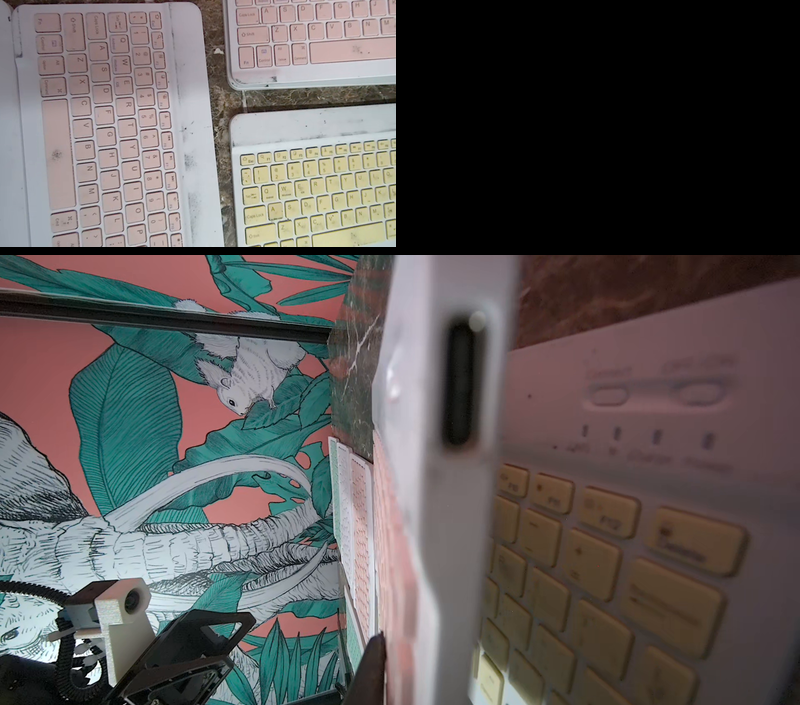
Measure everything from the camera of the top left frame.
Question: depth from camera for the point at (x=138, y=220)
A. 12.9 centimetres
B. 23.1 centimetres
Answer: B

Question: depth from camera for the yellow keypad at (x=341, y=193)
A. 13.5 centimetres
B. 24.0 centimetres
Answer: B

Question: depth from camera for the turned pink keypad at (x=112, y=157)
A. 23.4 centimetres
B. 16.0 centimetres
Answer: A

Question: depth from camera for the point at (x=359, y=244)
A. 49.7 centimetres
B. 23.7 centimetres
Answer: B

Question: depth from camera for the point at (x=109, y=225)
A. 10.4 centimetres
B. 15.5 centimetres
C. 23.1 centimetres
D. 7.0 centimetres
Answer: C

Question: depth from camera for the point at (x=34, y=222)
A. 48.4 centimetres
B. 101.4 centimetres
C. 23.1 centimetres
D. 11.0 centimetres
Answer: C

